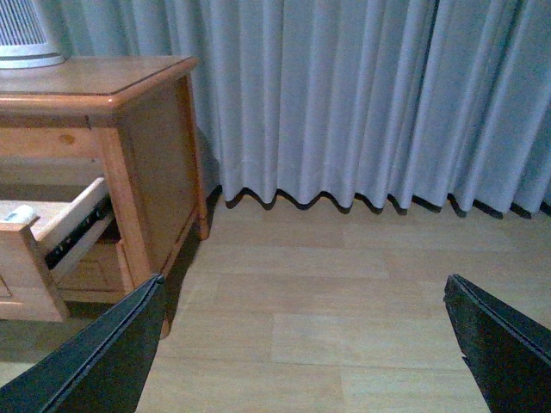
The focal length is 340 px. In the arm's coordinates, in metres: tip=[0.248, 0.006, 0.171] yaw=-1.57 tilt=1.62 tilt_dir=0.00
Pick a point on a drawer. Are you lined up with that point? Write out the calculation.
Drawer: pixel (43, 249)
Where the gripper would land if it went straight down: below the picture
Offset right in the picture: about -0.279 m
Offset up in the picture: about 0.246 m
Picture right, in the arm's axes = (cos(yaw), sin(yaw)) = (cos(-1.57), sin(-1.57)) = (0.001, -1.000)
Picture up, in the arm's axes = (-sin(yaw), cos(yaw)) = (1.000, 0.001)
Move = offset right * picture right + offset up * picture up = -0.279 * (0.001, -1.000) + 0.246 * (1.000, 0.001) = (0.246, 0.279) m
Goal = tip + move = (0.248, 0.006) + (0.246, 0.279) = (0.494, 0.285) m
Distance to move = sqrt(0.246^2 + 0.279^2) = 0.372 m
Lined up (within 0.02 m)? 0.372 >= 0.02, so no
